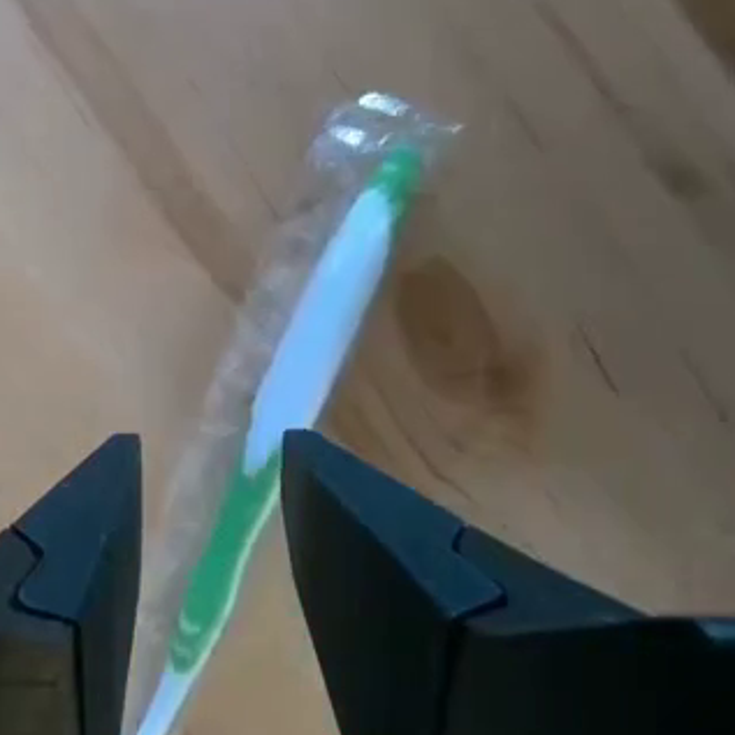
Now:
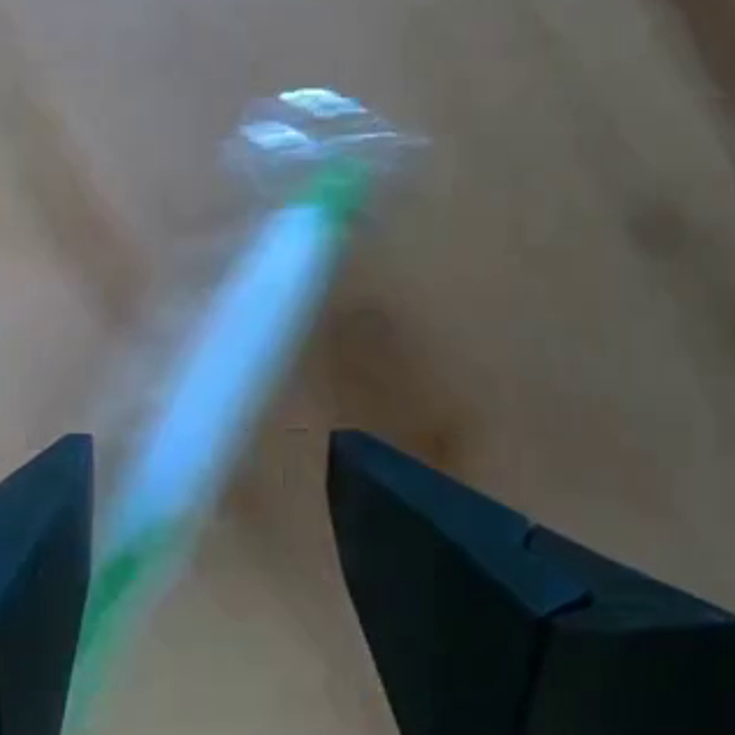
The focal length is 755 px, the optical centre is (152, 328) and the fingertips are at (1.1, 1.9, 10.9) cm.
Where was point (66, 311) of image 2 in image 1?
[194, 298]
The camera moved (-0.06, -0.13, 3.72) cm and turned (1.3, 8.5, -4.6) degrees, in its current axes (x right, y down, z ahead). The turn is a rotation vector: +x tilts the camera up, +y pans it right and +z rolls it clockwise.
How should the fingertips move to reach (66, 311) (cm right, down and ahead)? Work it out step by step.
Same point in image 1: (194, 298)
Lens distortion: small
Corrected for the turn = (194, 298) rotated by (-1.3, -8.5, 4.6) degrees = (83, 314)
Shift in x = 83 − 66 = 17 px
Pixels from centre = 83 − 152 = -69 px
Depth = (focal length × move right − pixels from centre × move ahead) ÷ shift = (755 × (-0.06) − (-69) × 3.72) ÷ 17 = (-45.3 − (-256.68)) ÷ 17 = 211.38 ÷ 17 = 12.4 cm
Right of the camera = (x − centre x) × depth ÷ focal length = (66 − 152) × 12.4 ÷ 755 = -1.4 cm
Down from the camera = (y − centre y) × depth ÷ focal length = (311 − 328) × 12.4 ÷ 755 = -0.3 cm
Offset = (right, down, depth) − fingertips = (-1.4, -0.3, 12.4) − (1.1, 1.9, 10.9) = (-2.5, -2.2, 1.5) cm
Would closing now pinch that exact spot? no
